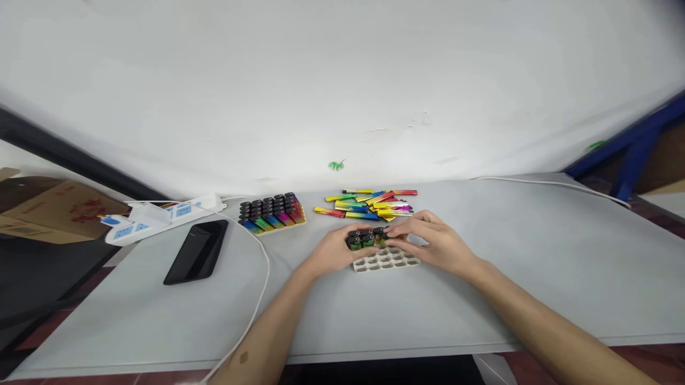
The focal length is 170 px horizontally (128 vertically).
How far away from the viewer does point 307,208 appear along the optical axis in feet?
1.419

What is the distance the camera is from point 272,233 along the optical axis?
380 millimetres

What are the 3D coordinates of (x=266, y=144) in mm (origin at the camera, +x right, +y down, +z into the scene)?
(-213, -171, 458)

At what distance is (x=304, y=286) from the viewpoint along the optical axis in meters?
0.251

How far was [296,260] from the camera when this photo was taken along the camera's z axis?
0.338m

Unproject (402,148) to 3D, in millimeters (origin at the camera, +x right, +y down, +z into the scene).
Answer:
(141, -147, 425)

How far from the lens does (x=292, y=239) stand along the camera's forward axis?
371 mm

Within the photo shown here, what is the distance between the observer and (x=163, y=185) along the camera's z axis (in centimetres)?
49.3

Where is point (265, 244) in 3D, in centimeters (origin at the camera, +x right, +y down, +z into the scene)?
(-17.4, 14.8, 36.8)

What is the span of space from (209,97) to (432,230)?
628 mm

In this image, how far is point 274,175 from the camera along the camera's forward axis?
0.480 metres

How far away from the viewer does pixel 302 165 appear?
464 millimetres

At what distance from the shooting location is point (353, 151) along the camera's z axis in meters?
0.431
